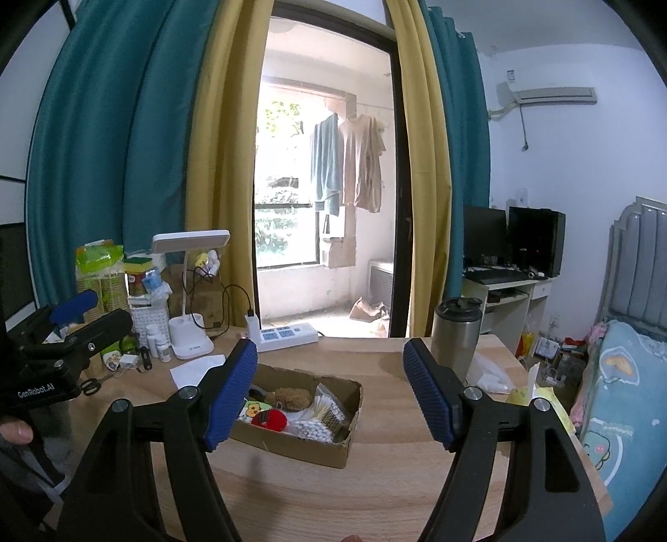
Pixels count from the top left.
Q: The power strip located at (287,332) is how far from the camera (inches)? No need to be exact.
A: Roughly 25 in from the viewpoint.
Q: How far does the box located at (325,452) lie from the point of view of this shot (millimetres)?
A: Maybe 255 mm.
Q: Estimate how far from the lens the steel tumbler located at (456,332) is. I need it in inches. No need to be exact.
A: I'd say 15 in.
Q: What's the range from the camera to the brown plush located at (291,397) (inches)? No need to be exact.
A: It's about 13 in away.
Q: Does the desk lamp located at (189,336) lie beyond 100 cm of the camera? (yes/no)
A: no
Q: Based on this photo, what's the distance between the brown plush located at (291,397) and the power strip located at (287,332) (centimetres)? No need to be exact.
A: Close to 30 cm.
